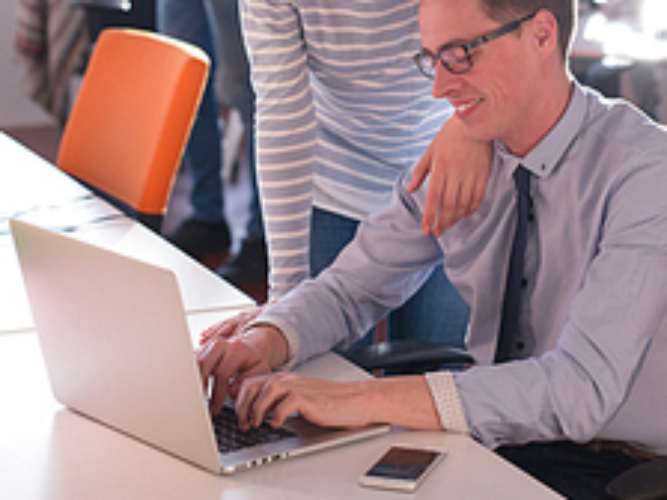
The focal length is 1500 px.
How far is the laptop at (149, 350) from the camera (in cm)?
150.0
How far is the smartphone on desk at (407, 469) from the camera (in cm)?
145.8
